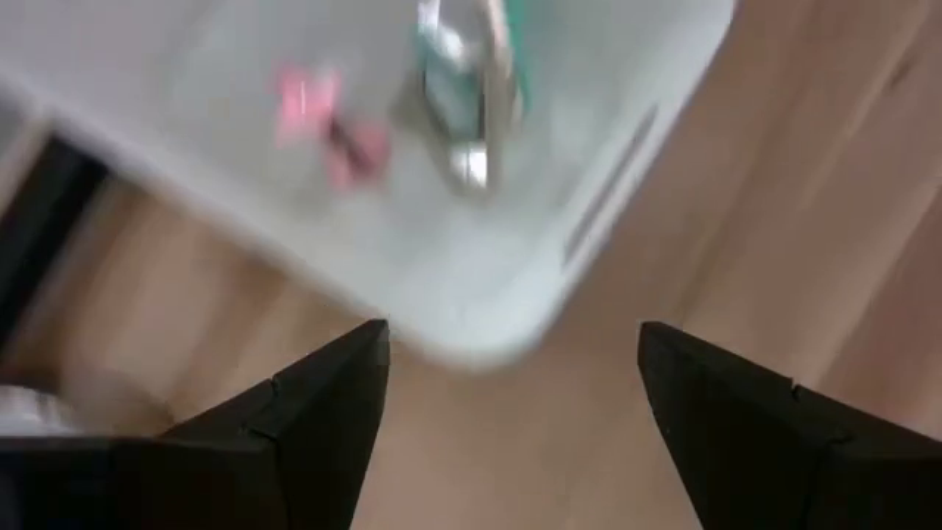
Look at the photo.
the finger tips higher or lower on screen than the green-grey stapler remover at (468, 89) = lower
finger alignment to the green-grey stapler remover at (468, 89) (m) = 0.013 left; 0.058 up
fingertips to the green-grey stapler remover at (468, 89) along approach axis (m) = 0.116
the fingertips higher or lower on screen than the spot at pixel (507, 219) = lower
